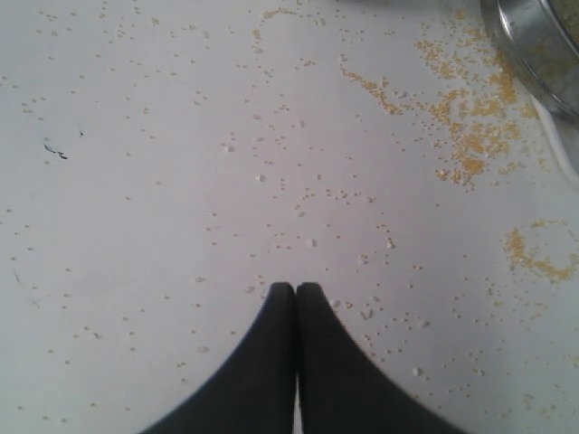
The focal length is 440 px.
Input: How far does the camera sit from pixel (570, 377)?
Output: Estimated at 280 mm.
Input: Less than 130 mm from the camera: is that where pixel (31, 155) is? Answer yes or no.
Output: no
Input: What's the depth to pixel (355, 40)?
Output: It's about 296 mm away.
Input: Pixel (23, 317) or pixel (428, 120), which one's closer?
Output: That would be pixel (23, 317).
